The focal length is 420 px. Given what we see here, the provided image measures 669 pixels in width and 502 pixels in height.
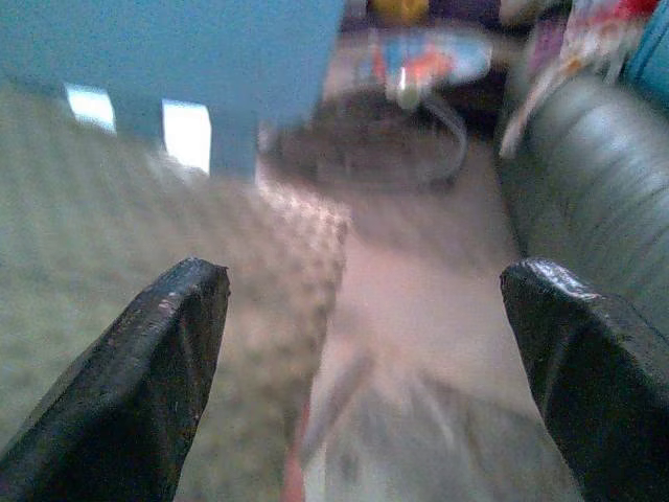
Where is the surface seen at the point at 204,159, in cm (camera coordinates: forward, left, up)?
(42.1, 12.9, 8.7)

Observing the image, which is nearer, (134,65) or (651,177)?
(134,65)

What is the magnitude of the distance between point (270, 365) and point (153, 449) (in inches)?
7.50

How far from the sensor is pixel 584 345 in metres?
0.072

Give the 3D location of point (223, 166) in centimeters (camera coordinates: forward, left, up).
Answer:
(42.4, 11.1, 8.0)

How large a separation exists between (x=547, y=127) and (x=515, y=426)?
2.046 ft

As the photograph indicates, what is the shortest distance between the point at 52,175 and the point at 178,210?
10.5 cm

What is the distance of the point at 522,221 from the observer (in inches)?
39.55

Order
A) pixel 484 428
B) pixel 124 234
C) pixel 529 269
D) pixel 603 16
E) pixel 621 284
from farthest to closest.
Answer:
pixel 603 16
pixel 484 428
pixel 621 284
pixel 124 234
pixel 529 269

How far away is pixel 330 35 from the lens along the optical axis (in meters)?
0.365

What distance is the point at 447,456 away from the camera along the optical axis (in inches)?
26.58

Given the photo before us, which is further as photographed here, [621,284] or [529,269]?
[621,284]

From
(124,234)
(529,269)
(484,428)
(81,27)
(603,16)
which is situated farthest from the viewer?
(603,16)

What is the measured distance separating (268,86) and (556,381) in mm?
367

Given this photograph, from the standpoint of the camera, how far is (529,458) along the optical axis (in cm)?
69.0

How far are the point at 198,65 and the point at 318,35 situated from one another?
11.1cm

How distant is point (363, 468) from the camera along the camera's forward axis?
0.646 meters

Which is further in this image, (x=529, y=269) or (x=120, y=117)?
(x=120, y=117)

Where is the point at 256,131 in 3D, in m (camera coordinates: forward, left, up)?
(0.408, 0.075, 0.112)

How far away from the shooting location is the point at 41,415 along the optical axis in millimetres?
57

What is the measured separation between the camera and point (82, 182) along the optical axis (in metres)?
0.338

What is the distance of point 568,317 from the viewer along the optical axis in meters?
0.076

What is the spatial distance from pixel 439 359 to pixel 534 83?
736 millimetres
